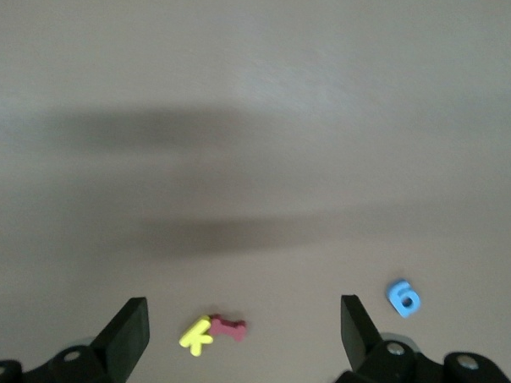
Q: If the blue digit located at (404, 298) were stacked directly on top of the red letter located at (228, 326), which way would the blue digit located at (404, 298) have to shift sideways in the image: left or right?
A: left
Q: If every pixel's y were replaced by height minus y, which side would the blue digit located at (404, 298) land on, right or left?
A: right
